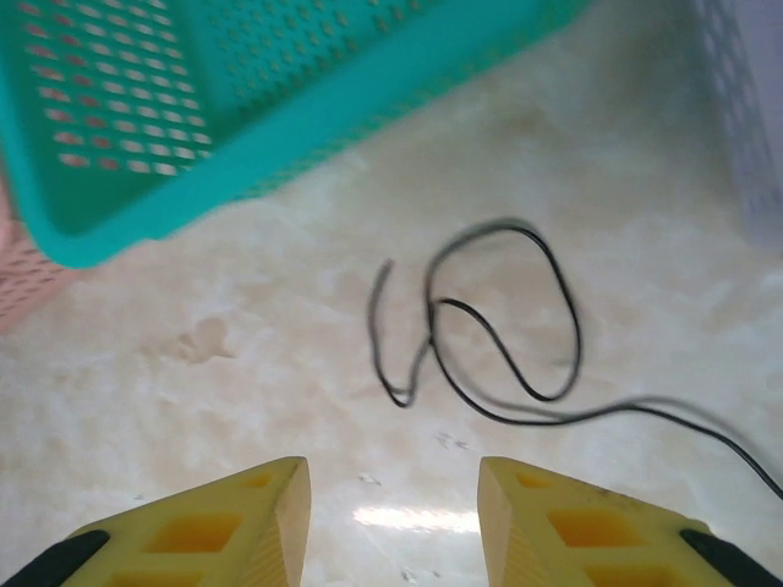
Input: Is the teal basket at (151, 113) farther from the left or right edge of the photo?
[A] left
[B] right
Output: B
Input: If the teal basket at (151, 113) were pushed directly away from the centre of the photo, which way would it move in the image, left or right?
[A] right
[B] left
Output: B
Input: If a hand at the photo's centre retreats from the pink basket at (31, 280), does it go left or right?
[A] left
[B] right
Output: B
